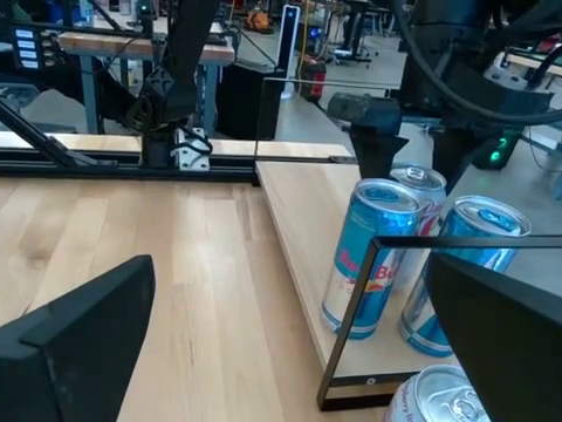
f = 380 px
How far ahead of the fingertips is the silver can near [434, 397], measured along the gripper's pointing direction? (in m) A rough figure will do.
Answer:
0.06
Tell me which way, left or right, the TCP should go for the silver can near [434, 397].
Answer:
right
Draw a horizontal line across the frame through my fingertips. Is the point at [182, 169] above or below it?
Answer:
above
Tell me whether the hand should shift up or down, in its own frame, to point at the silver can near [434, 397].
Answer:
down
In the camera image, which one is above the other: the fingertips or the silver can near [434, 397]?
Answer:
the fingertips
